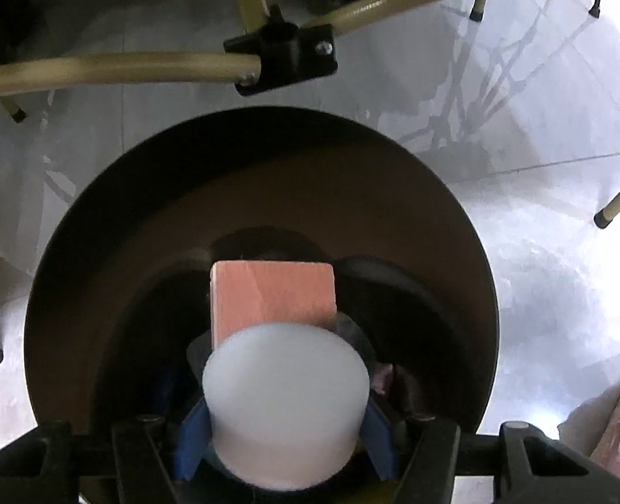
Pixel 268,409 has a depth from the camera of 4.8 inches.
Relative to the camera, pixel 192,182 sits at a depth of 10.0 inches.
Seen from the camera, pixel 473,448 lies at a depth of 3.6 inches.
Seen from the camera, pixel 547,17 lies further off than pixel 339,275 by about 12.3 inches.
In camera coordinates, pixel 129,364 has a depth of 10.2 inches.
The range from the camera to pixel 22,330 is 18.0 inches.
